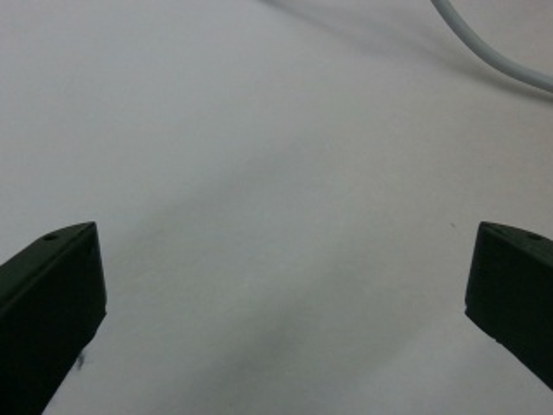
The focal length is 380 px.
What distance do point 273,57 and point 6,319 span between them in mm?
228

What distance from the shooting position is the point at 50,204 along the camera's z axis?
0.630ft

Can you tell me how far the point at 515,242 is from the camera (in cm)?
7.9

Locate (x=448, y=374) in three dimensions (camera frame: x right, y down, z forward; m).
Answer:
(0.066, 0.065, 0.148)

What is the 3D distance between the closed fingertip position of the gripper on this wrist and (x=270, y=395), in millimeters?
73

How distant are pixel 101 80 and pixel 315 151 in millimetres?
151

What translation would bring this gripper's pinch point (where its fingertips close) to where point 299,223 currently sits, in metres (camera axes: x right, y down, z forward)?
(0.008, 0.000, 0.070)

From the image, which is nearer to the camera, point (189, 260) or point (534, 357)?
point (534, 357)

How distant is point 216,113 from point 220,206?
0.216ft

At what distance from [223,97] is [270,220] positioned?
0.09 meters

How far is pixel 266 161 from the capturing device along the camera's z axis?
0.20m

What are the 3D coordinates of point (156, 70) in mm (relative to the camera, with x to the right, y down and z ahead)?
(-80, -92, 246)

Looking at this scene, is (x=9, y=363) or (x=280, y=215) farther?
(x=280, y=215)

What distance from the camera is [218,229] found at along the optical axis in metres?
0.18

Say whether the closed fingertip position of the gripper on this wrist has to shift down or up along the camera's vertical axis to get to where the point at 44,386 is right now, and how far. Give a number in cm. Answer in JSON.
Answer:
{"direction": "down", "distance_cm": 2.6}

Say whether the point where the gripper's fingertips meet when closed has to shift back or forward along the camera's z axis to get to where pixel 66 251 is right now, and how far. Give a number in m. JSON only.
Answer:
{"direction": "back", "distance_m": 0.039}

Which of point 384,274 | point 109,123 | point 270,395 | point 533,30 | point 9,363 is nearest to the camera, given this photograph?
point 9,363

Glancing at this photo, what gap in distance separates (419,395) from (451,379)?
0.048ft

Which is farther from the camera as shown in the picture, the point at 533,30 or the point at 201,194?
the point at 533,30

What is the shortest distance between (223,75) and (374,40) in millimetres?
104

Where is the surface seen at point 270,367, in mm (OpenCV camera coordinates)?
(-3, 64, 150)

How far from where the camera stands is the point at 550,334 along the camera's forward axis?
7.3cm

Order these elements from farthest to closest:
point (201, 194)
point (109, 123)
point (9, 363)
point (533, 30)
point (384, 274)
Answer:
1. point (533, 30)
2. point (109, 123)
3. point (201, 194)
4. point (384, 274)
5. point (9, 363)

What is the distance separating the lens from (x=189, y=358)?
0.15 meters

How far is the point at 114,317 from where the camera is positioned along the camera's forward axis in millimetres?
161

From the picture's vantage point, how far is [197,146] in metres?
0.21

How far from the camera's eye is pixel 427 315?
0.525ft
